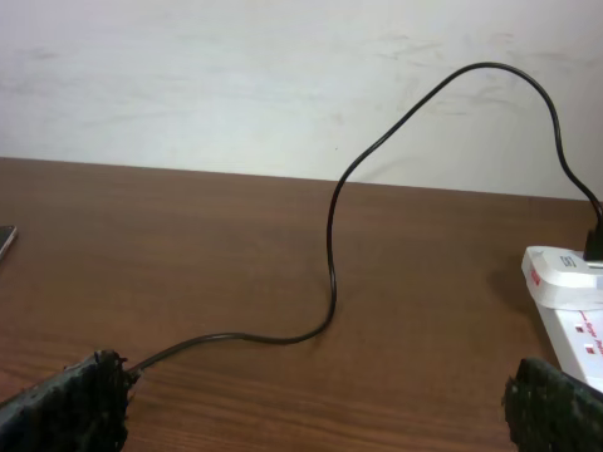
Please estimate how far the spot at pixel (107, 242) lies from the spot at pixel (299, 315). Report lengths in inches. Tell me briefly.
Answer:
Somewhere around 10.2 inches.
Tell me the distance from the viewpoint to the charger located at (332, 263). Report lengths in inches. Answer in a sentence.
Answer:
I'd estimate 16.9 inches.
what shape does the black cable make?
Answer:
a wavy s-like curve
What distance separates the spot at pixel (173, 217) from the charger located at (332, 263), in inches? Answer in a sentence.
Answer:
That's roughly 9.0 inches.
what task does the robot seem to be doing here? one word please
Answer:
unplugging
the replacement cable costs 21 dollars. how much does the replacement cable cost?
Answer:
21 dollars
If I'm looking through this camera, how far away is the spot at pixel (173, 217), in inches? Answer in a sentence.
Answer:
That's 21.0 inches.
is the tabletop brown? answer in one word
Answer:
yes
